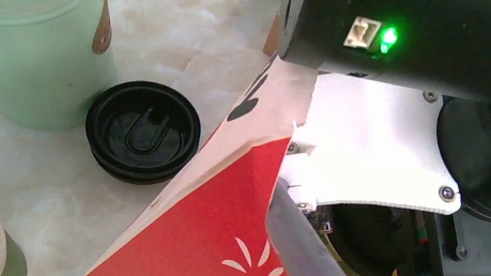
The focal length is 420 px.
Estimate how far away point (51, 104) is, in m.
0.324
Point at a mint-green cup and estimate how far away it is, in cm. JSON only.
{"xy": [36, 54], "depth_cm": 27.1}
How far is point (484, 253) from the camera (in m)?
0.158
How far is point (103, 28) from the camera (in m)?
0.306
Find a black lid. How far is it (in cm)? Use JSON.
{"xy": [141, 124], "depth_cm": 36.4}
